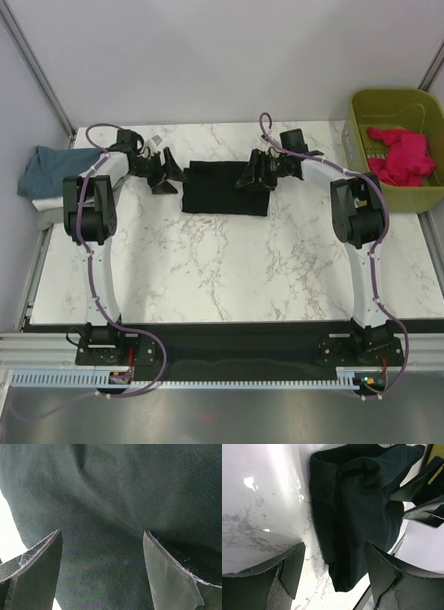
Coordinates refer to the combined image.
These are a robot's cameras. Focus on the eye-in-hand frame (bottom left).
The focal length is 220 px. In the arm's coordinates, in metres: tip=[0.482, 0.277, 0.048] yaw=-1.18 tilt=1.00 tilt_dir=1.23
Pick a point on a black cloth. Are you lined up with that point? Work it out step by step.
Black cloth: pixel (152, 482)
Going straight down, the gripper lands at: (117, 531)
Gap right in the image ≈ 0.031 m
Gap up in the image ≈ 0.040 m
Image right, in the arm's axes = (cos(yaw), sin(yaw)) = (cos(-1.18), sin(-1.18)) = (0.381, -0.925)
Image up, in the arm's axes = (-sin(yaw), cos(yaw)) = (0.925, 0.381)
Move = gap right × image right + gap up × image up = 0.031 × (0.381, -0.925) + 0.040 × (0.925, 0.381) = (0.049, -0.013) m
Target = tip + move = (0.482, 0.277) + (0.049, -0.013) = (0.531, 0.264) m
Length of the move = √(0.049² + (-0.013)²) = 0.051 m
Lined up (within 0.02 m)? 0.051 ≥ 0.02, so no
